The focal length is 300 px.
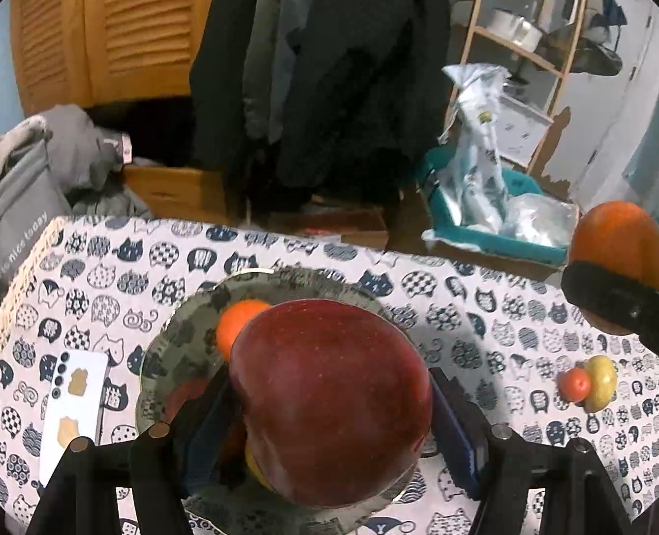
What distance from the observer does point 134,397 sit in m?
0.231

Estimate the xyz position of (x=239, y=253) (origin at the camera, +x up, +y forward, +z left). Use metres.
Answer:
(0.016, 0.335, 0.102)

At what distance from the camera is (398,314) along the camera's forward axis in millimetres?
315

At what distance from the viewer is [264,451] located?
0.069 m

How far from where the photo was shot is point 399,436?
68 millimetres

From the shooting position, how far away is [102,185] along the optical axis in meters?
0.558

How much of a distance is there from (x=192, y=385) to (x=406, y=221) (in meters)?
0.558

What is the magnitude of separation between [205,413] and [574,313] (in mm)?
510

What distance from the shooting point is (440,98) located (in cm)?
46.5

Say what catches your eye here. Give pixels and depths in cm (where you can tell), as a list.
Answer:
- red apple (331,401): 6.6 cm
- plate (159,351): 23.7 cm
- mandarin (240,324)

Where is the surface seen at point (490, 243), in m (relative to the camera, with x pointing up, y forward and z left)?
(0.048, 0.491, -0.290)

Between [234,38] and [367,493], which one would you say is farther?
[234,38]

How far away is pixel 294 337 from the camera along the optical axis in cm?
7.6

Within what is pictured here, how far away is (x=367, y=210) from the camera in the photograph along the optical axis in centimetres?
78.4

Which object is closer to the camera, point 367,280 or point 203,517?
point 203,517

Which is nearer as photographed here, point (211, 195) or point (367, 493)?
point (367, 493)

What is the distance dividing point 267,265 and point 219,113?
344 mm
